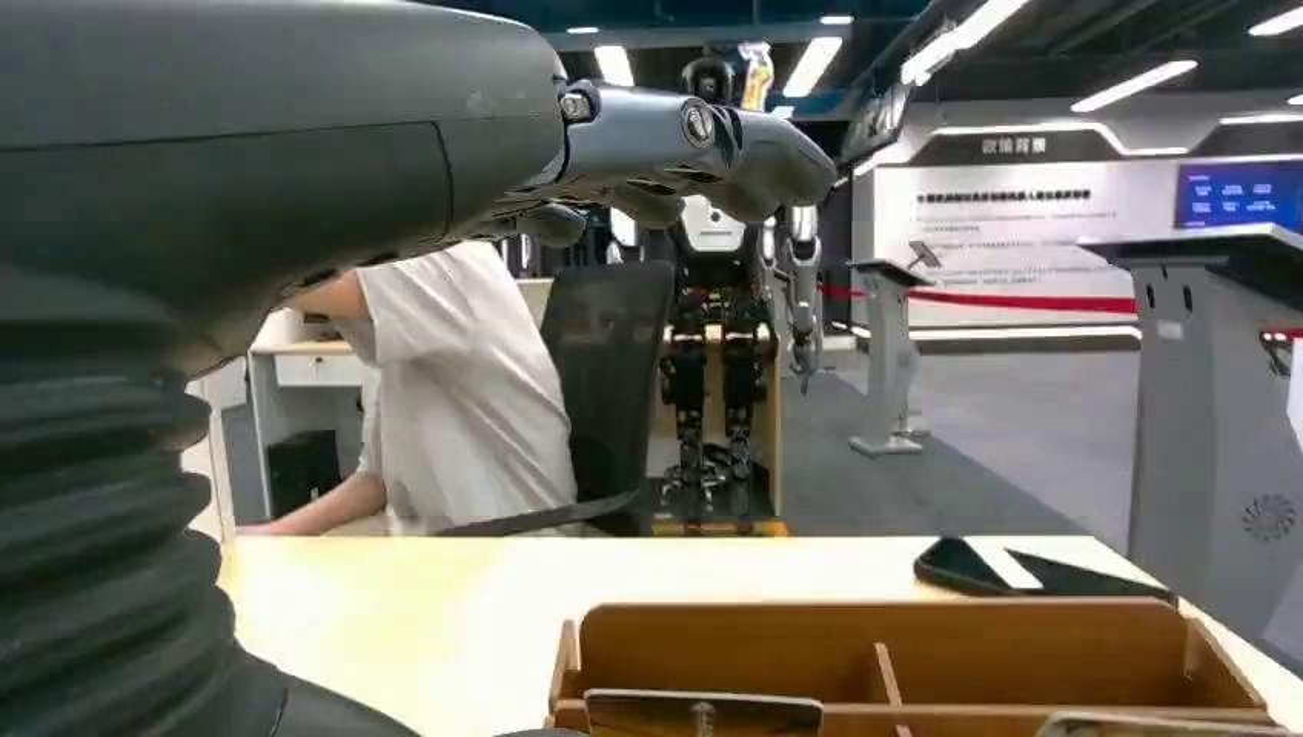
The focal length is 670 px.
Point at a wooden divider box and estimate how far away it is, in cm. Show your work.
Pixel: (938, 668)
Edge pixels: (557, 667), (1234, 667)
Apparent size = 1234 - 557 = 677 px
Real size ≈ 18.9 cm
Distance from the camera = focal length × real size / apparent size = 670 × 18.9 / 677 = 18.7 cm
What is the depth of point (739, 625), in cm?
20.2
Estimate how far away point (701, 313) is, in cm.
219.0
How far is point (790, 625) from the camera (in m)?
0.201
